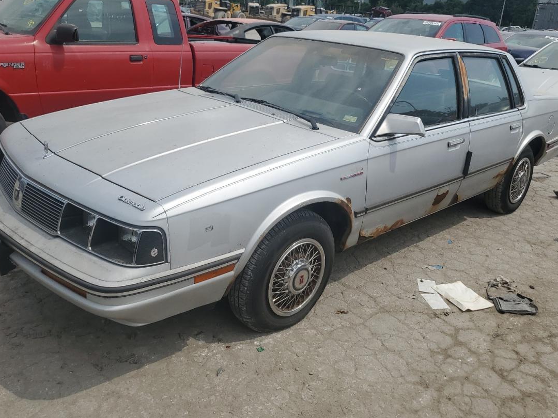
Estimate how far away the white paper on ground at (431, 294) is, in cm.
370.3
